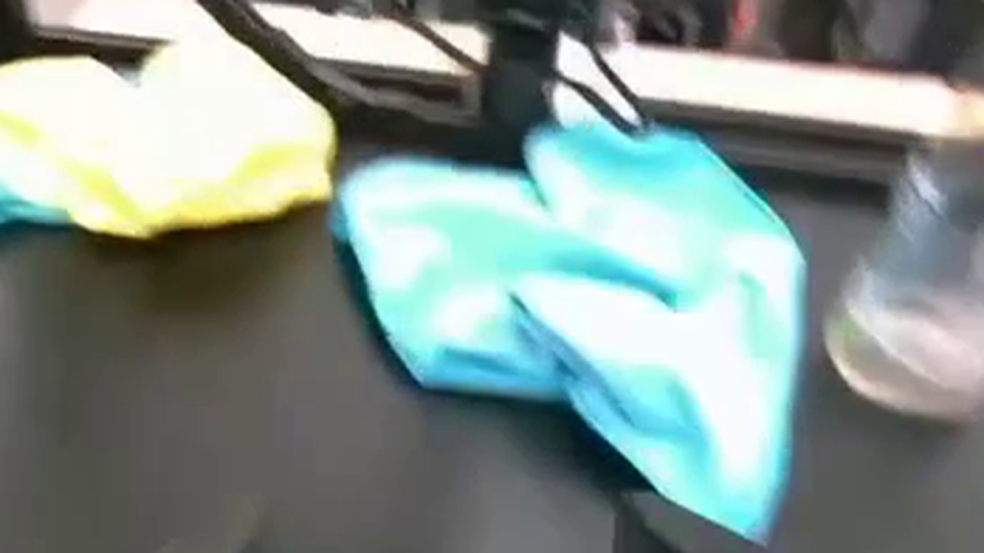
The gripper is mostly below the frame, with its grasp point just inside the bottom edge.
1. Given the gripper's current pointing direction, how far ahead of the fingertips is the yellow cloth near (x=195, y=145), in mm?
414 millimeters in the pointing direction.
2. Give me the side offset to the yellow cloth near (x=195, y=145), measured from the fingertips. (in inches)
4.1 inches to the left or so.
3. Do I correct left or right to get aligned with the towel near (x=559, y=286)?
I'd say right.
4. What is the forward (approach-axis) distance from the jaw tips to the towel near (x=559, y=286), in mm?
Estimated 343 millimeters.
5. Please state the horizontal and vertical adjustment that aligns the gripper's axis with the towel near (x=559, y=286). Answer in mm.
Shift 85 millimeters to the right and 63 millimeters down.
